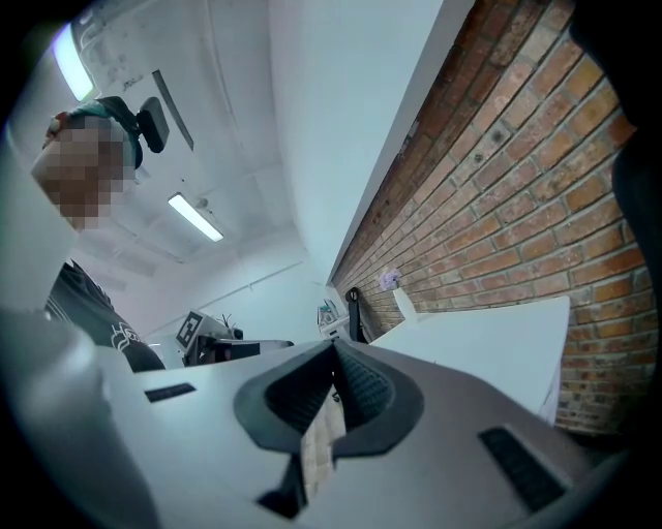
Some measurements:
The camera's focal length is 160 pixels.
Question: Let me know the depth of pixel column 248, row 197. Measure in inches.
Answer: Approximately 93.7in.

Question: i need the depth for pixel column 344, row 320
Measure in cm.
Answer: Approximately 228.5cm.

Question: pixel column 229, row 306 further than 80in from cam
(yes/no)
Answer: Yes.

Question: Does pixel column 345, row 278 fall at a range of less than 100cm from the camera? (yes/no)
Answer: No.

